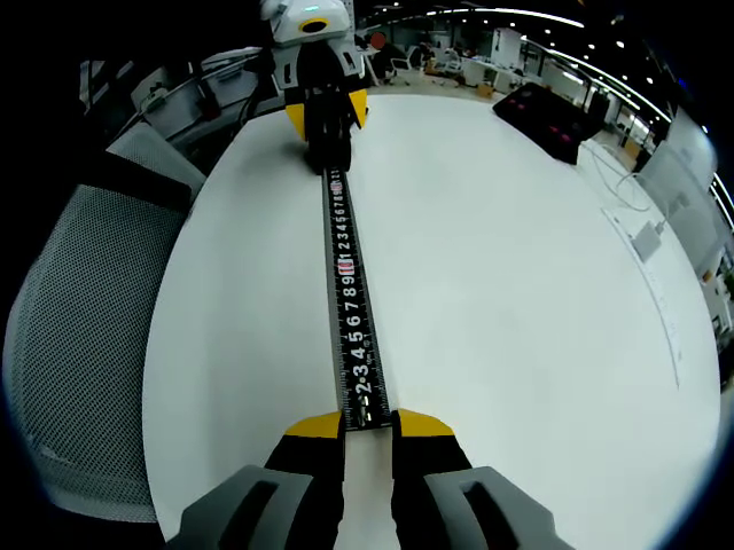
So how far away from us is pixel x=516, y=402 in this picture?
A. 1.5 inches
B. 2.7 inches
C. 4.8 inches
C
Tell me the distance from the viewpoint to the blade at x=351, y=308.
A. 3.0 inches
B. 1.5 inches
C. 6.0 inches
C
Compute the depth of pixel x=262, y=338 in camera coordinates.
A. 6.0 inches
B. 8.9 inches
A
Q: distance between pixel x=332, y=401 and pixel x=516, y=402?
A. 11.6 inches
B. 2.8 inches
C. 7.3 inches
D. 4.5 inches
D
